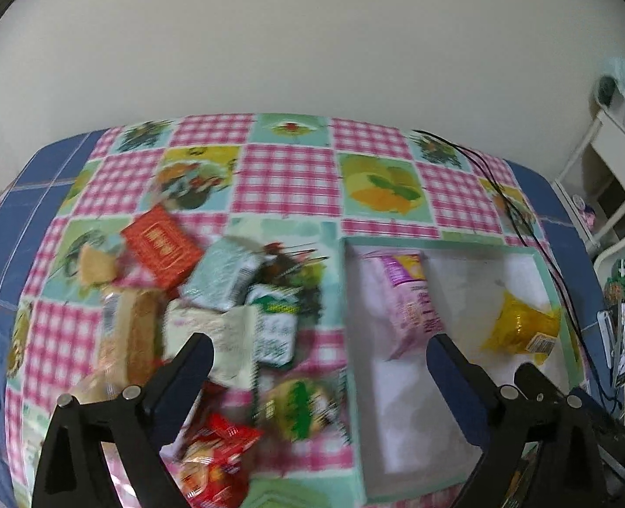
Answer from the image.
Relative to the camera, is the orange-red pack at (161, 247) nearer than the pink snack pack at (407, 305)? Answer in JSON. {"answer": false}
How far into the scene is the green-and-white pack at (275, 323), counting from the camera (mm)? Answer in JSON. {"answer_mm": 201}
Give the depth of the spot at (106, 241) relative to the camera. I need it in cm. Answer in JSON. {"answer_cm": 24.8}
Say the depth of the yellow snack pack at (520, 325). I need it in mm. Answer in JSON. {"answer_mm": 195}
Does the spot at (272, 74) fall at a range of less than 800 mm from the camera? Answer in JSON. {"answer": true}
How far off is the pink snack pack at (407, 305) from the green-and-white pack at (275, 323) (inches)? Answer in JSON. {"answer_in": 4.1}
